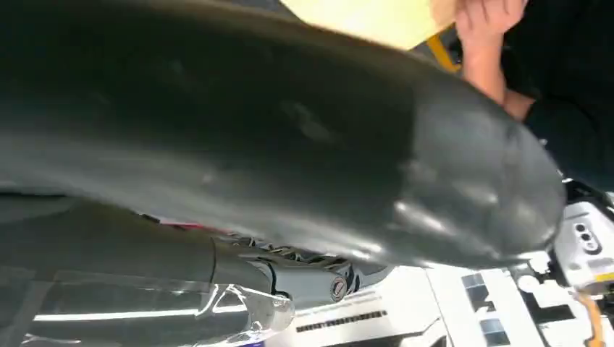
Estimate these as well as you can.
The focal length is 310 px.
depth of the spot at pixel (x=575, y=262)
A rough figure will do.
1.4 meters

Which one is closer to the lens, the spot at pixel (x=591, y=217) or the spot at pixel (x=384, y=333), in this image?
the spot at pixel (x=591, y=217)

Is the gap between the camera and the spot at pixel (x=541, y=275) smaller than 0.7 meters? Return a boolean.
false

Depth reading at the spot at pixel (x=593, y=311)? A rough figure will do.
1.3 meters

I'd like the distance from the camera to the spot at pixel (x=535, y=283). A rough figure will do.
1.5 meters

